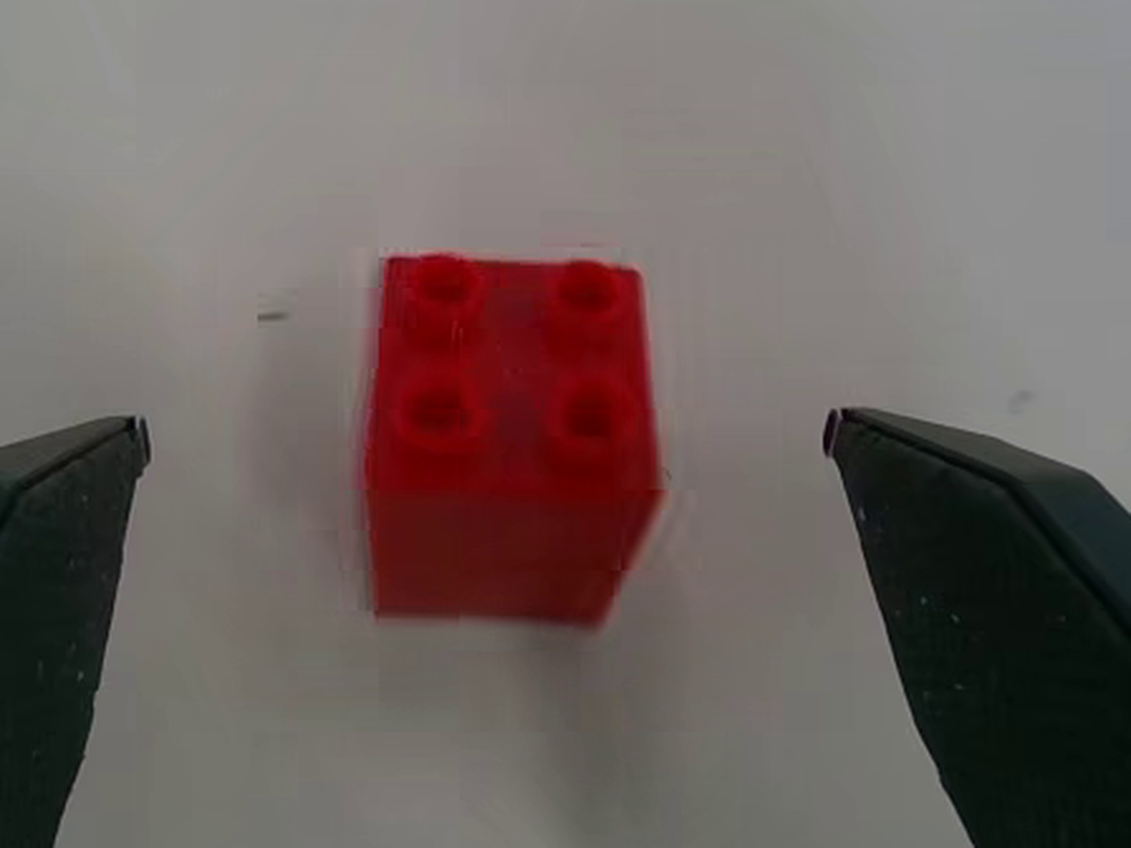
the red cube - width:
2.9 cm
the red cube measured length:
4.3 cm
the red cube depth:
10.0 cm
